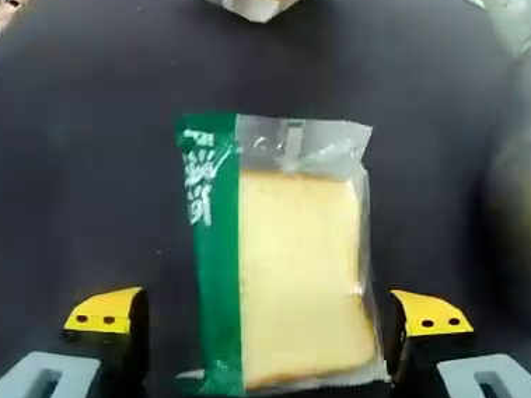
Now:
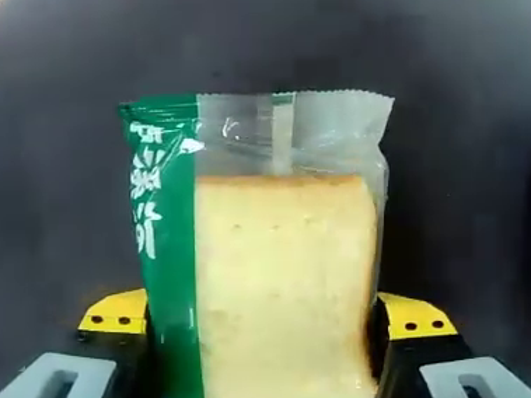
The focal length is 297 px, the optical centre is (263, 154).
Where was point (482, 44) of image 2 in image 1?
[440, 86]
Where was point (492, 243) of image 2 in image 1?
[442, 234]
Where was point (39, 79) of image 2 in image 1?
[76, 70]
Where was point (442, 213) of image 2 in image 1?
[401, 207]
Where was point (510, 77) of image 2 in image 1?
[461, 113]
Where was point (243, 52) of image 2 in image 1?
[257, 76]
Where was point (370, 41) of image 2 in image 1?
[352, 78]
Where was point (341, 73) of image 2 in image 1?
[329, 100]
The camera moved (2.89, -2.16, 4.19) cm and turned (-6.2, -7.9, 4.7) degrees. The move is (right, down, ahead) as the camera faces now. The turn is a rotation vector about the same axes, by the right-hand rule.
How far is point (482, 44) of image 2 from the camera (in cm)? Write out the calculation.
Match in image 1: (440, 86)
Lens distortion: too large to triangulate
Estimated depth ~ 16.3 cm
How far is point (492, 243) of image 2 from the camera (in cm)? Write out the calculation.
Match in image 1: (442, 234)
Lens distortion: too large to triangulate
Estimated depth ~ 11.9 cm
